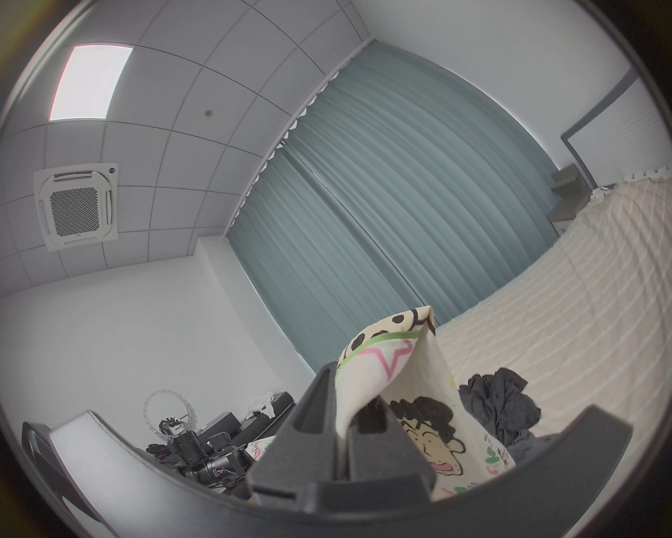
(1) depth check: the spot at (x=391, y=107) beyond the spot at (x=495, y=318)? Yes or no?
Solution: Yes.
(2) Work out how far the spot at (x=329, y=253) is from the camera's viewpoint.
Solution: 1.81 m.
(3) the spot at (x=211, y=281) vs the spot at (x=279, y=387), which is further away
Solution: The spot at (x=211, y=281).
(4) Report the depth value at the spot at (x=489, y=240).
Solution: 1.14 m.
